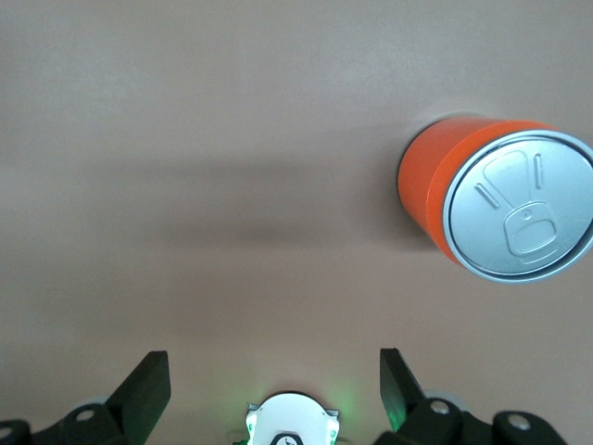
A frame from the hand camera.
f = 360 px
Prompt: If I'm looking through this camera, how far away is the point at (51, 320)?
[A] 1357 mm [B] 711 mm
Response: [B]

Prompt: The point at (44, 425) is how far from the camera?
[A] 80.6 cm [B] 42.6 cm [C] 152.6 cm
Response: [A]

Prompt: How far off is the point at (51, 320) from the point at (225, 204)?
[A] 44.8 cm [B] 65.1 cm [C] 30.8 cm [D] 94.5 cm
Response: [A]

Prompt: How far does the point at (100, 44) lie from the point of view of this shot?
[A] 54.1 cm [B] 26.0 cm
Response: [A]

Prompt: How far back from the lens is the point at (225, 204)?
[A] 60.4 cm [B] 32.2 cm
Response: [A]

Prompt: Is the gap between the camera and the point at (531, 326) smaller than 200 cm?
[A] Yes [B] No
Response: [A]

